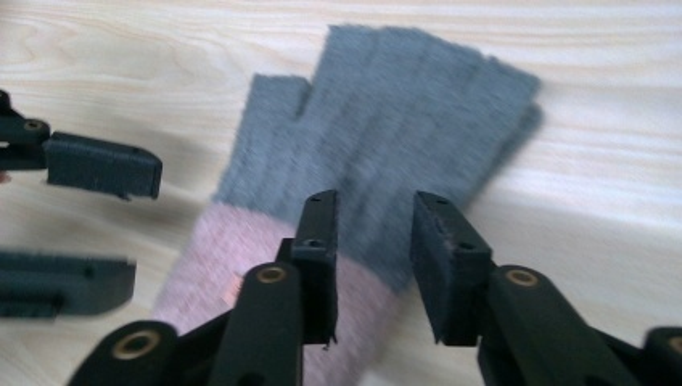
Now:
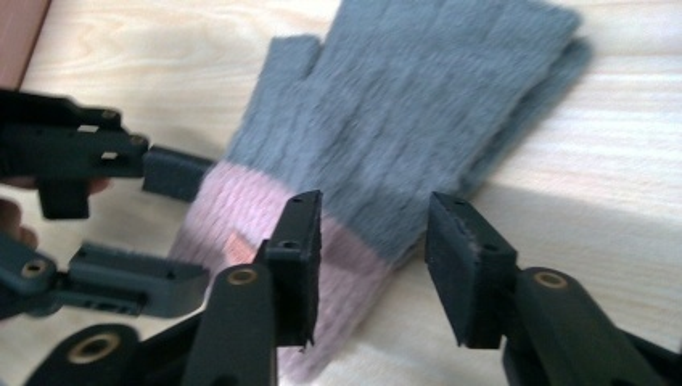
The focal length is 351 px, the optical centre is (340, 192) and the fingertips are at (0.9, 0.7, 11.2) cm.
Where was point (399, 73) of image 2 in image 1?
[392, 121]
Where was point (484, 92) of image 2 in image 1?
[471, 142]
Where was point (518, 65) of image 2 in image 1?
[497, 120]
